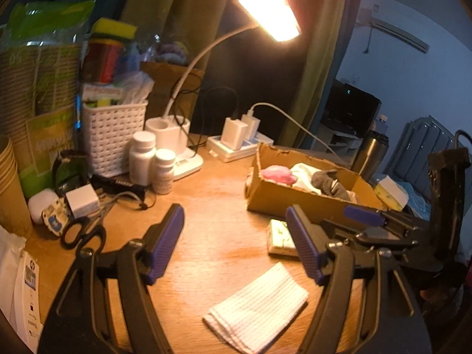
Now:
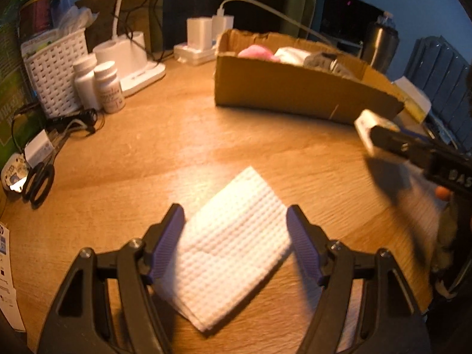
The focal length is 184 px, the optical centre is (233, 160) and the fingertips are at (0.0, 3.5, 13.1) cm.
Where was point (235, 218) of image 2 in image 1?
[271, 292]
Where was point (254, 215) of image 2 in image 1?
[281, 291]
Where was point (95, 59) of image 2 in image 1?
[154, 141]
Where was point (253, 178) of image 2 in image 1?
[281, 269]
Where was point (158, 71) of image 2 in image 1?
[198, 163]
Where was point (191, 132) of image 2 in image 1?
[232, 231]
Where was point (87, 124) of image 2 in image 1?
[139, 199]
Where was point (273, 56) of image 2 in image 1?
[291, 172]
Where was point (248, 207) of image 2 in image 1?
[278, 286]
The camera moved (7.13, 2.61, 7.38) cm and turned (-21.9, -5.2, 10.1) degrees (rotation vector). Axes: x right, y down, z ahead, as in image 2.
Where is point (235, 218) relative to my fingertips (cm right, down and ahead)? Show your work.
In image 1: (271, 292)
Lens distortion: too large to triangulate
Depth ~ 11.5 cm
Right of the camera = (x - centre x) * depth / focal length = (235 - 233) * 11.5 / 184 = 0.1 cm
Down from the camera = (y - centre y) * depth / focal length = (218 - 160) * 11.5 / 184 = 3.6 cm
From the fingertips = (right, down, depth) - fingertips = (0.1, 3.6, 11.5) - (0.0, 3.5, 13.1) = (0.1, 0.1, -1.6) cm
Between the fingers? yes
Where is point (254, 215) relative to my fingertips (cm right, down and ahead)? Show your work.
In image 1: (281, 291)
Lens distortion: too large to triangulate
Depth ~ 11.8 cm
Right of the camera = (x - centre x) * depth / focal length = (254 - 233) * 11.8 / 184 = 1.3 cm
Down from the camera = (y - centre y) * depth / focal length = (215 - 160) * 11.8 / 184 = 3.5 cm
From the fingertips = (right, down, depth) - fingertips = (1.3, 3.5, 11.8) - (0.0, 3.5, 13.1) = (1.3, 0.0, -1.3) cm
Between the fingers? yes
